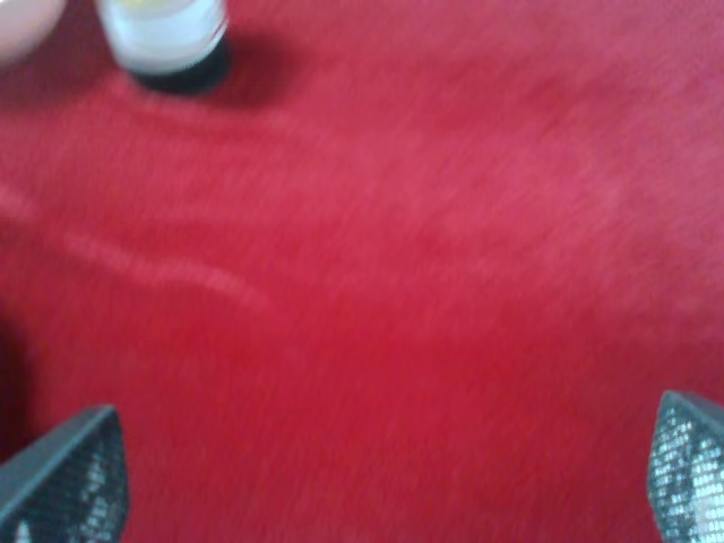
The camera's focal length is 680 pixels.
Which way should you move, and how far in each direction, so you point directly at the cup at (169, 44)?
Left: 13.2cm, up: 4.1cm.
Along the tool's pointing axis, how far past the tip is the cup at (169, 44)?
39.1cm.
